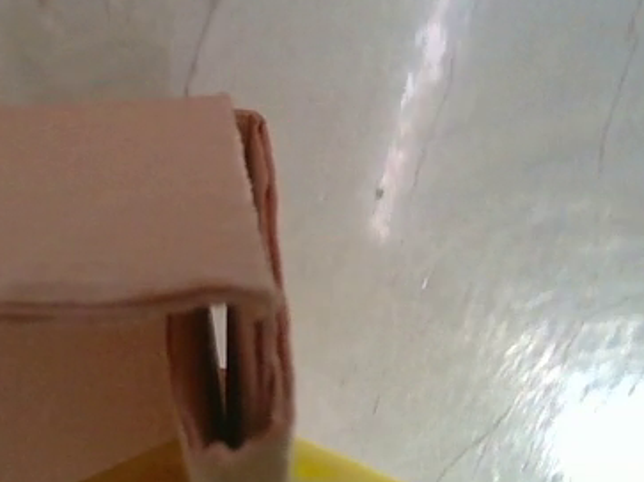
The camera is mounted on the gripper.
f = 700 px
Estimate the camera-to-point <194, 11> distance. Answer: 7.5cm
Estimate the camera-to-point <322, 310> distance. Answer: 10.9cm
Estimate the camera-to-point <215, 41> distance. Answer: 7.8cm
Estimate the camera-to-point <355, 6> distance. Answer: 8.0cm
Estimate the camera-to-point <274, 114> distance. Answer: 8.6cm
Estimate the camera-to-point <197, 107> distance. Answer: 6.8cm
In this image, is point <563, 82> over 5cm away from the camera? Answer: yes
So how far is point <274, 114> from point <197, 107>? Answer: 1.9cm
